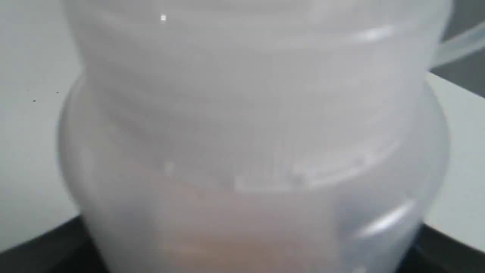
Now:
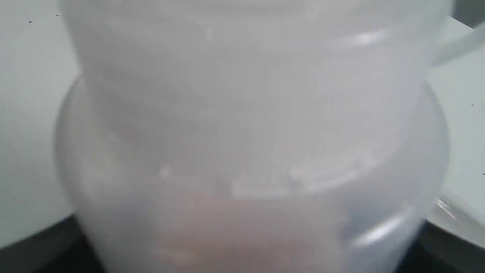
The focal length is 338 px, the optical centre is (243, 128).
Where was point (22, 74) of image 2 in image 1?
[40, 151]
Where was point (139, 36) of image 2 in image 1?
[135, 104]
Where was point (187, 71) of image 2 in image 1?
[179, 129]
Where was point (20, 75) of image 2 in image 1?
[38, 152]
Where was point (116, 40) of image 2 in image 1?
[116, 110]
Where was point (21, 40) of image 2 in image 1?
[34, 119]
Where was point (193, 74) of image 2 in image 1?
[184, 131]
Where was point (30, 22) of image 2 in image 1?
[40, 101]
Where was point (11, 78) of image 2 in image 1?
[31, 155]
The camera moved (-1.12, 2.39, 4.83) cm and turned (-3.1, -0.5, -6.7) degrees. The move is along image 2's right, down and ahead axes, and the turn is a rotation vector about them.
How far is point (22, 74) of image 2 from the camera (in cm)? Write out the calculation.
In image 1: (40, 151)
Lens distortion: small
Corrected for the turn = (40, 151) rotated by (3.1, 0.5, 6.7) degrees = (44, 109)
Disparity in y = 109 - 74 = 35 px
Pixels from centre = 109 - 128 = -19 px
Depth = (focal length * move down - pixels from centre * move ahead) / disparity = (338 * 2.39 - (-19) * 4.83) / 35 = (807.82 - (-91.77)) / 35 = 899.59 / 35 = 25.7 cm
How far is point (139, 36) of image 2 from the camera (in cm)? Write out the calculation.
In image 1: (135, 104)
Lens distortion: small
Corrected for the turn = (135, 104) rotated by (3.1, 0.5, 6.7) degrees = (142, 73)
Disparity in y = 73 - 36 = 37 px
Pixels from centre = 73 - 128 = -55 px
Depth = (focal length * move down - pixels from centre * move ahead) / disparity = (338 * 2.39 - (-55) * 4.83) / 37 = (807.82 - (-265.65)) / 37 = 1073.47 / 37 = 29.0 cm
